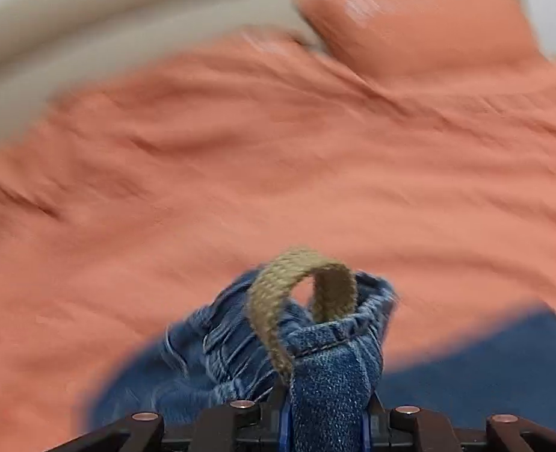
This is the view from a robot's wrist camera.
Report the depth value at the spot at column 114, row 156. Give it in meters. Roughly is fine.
0.88 meters.
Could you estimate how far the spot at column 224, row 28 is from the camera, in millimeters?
1202 millimeters.
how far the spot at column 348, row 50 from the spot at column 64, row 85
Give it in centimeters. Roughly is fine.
81 centimeters.
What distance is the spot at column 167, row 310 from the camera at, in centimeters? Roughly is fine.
47 centimeters.
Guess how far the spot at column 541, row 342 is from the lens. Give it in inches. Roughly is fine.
13 inches.
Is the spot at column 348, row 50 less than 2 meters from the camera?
Yep.
